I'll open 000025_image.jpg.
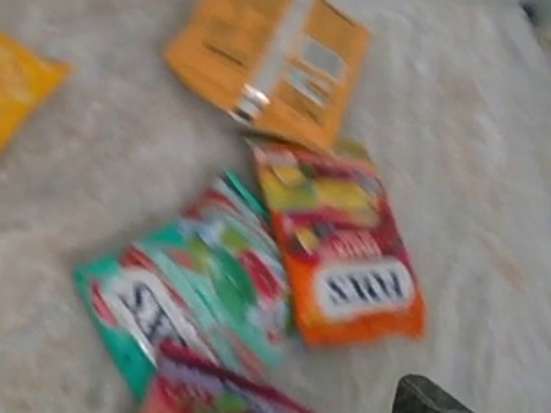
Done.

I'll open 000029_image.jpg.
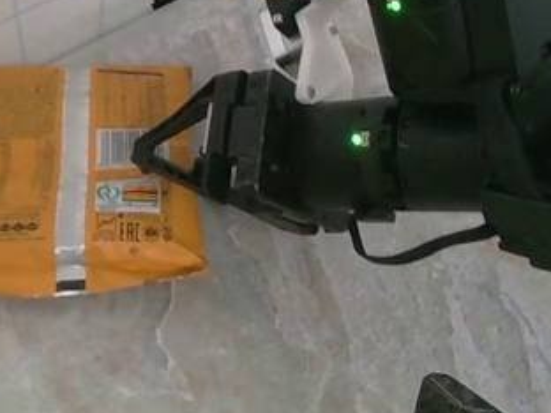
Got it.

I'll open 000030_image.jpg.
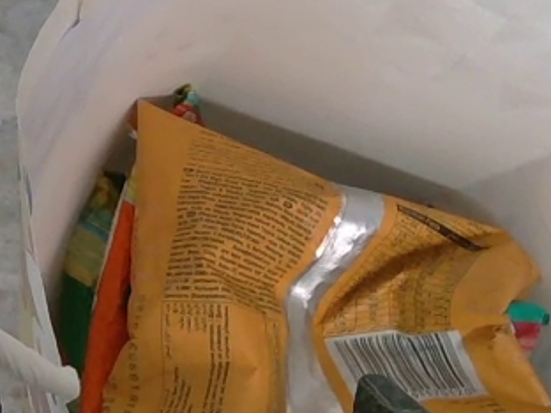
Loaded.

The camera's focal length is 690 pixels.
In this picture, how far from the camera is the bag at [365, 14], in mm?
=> 196 mm
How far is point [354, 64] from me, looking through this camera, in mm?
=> 223 mm
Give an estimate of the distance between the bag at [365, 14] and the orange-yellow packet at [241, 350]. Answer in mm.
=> 99 mm
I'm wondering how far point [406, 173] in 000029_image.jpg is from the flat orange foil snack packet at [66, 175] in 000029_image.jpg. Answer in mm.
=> 199 mm
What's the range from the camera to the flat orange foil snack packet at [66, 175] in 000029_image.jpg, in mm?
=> 400 mm
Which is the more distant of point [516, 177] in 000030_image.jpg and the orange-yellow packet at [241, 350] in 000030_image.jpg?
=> Point [516, 177] in 000030_image.jpg
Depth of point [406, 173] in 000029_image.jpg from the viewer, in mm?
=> 319 mm
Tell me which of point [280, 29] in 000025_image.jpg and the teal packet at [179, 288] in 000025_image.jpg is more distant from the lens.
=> Point [280, 29] in 000025_image.jpg
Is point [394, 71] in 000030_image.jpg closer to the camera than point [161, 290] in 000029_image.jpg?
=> Yes
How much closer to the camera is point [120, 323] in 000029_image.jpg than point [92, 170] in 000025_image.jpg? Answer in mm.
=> 97 mm
